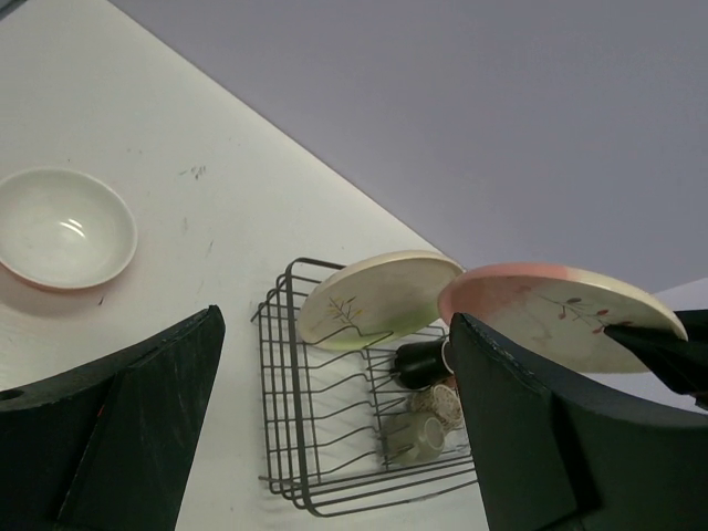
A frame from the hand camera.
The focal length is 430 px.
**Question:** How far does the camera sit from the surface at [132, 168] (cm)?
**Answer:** 50.0 cm

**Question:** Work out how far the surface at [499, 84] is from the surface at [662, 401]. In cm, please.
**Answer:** 68.1 cm

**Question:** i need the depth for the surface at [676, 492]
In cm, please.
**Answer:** 5.0 cm

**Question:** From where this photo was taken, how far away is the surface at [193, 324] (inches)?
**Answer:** 4.9 in

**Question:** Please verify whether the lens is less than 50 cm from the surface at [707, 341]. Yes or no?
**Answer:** yes

